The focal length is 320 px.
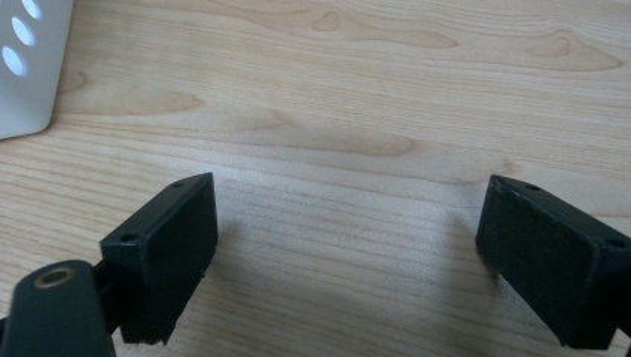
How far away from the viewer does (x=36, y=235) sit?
0.399ft

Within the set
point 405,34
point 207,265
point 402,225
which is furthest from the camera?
point 405,34

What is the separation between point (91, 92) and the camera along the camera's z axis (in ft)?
0.465

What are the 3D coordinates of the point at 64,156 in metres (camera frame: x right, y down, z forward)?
(-0.103, -0.009, 0.132)

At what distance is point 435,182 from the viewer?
122 millimetres

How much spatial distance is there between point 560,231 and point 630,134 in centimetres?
9.6

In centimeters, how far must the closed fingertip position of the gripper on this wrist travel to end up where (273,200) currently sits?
2.7

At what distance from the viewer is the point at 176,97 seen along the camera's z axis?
5.47 inches

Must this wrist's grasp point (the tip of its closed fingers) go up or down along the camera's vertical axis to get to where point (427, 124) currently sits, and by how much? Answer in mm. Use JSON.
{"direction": "up", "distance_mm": 28}

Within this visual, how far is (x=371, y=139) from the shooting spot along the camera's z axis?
128mm

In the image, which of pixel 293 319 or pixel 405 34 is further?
pixel 405 34

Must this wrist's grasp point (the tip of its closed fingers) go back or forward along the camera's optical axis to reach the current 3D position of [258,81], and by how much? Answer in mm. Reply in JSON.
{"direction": "forward", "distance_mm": 25}

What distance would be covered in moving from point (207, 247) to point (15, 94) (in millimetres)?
105

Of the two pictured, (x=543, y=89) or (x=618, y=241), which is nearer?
(x=618, y=241)

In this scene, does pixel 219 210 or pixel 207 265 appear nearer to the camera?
pixel 207 265

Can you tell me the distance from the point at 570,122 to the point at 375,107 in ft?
0.254

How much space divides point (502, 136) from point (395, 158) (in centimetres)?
4.4

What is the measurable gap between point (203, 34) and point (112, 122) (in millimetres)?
56

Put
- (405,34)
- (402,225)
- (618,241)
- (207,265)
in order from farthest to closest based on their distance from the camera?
1. (405,34)
2. (402,225)
3. (207,265)
4. (618,241)

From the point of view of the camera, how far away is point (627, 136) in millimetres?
125

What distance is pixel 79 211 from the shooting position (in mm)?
124

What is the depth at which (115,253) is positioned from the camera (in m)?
0.062

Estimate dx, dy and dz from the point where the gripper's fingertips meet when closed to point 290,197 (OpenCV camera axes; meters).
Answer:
(-0.018, 0.001, 0.010)

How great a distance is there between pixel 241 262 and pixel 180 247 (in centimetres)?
4.2

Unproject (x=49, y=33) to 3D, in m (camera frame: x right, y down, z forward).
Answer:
(-0.117, -0.064, 0.141)

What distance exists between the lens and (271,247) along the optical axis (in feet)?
0.382

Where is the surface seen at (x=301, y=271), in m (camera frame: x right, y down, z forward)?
(-0.005, 0.033, 0.113)
